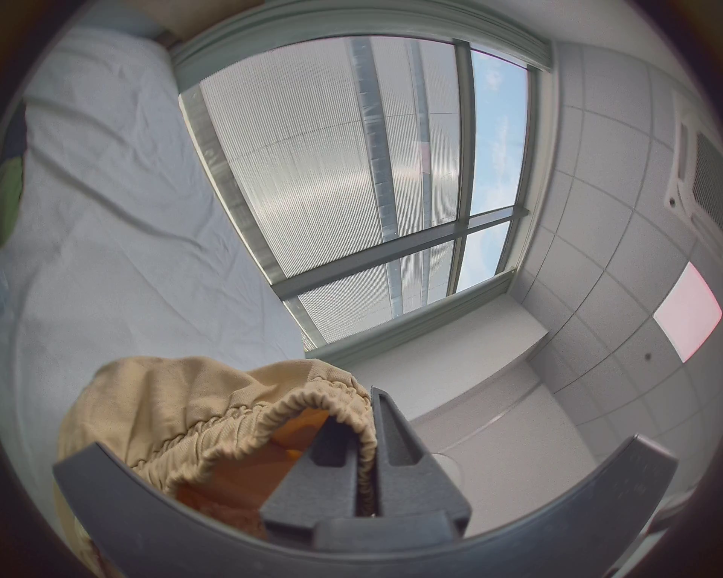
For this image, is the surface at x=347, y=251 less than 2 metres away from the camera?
Yes.
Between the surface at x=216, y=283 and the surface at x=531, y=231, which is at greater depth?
Of the surface at x=216, y=283 and the surface at x=531, y=231, the more distant from the viewpoint is the surface at x=531, y=231.
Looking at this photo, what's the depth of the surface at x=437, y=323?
The surface at x=437, y=323 sits 2.12 metres from the camera.
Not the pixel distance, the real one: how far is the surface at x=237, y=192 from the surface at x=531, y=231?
The real-world distance between the surface at x=237, y=192 and the surface at x=531, y=231 is approximately 2.65 metres.
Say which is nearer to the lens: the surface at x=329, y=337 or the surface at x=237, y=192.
Between the surface at x=329, y=337 and the surface at x=237, y=192, the one that comes first in depth is the surface at x=237, y=192.
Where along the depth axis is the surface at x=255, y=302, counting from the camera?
The camera's distance to the surface at x=255, y=302 comes out to 0.91 metres.
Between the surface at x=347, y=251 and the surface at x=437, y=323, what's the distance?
The Euclidean distance from the surface at x=347, y=251 to the surface at x=437, y=323 measures 1.37 metres.
